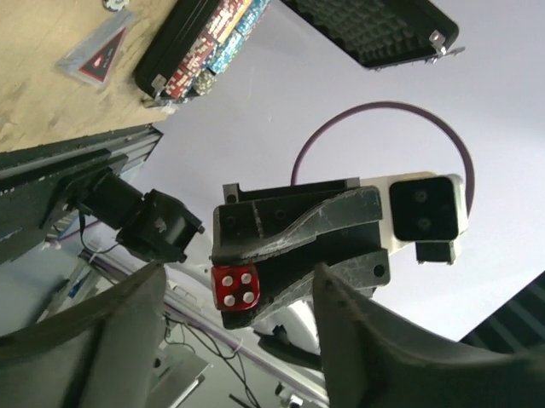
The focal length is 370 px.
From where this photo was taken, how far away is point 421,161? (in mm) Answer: 804 millimetres from the camera.
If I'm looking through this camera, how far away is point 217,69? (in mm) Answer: The camera is 568 millimetres from point 217,69.
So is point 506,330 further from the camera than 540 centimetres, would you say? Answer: no
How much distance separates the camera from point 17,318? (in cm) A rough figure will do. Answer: Depth: 61 centimetres.
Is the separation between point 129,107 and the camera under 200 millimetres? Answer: no
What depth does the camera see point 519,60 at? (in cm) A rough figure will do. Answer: Maybe 76 centimetres.
